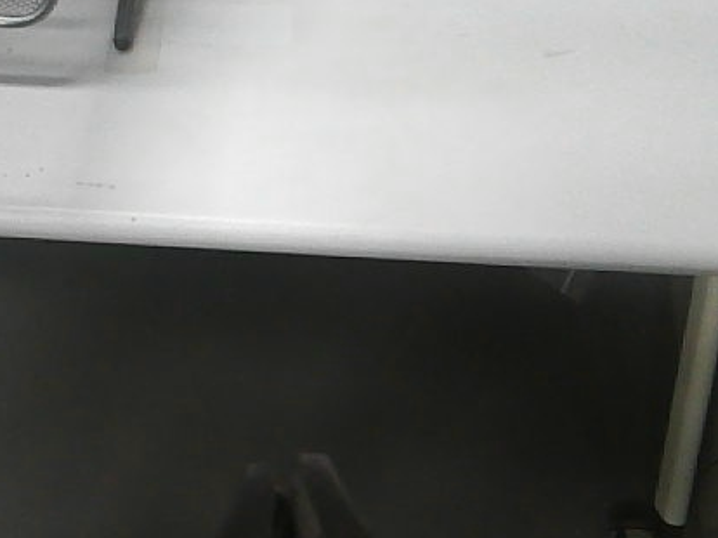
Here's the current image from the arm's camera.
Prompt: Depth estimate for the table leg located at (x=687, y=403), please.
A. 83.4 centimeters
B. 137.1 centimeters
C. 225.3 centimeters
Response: A.

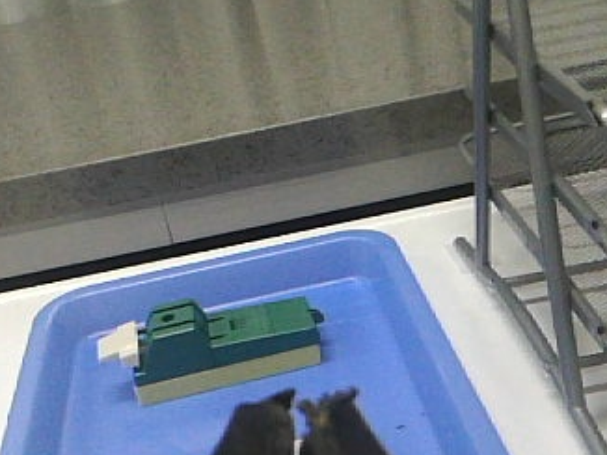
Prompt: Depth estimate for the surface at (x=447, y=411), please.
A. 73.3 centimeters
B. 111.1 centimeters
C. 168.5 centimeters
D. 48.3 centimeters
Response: D.

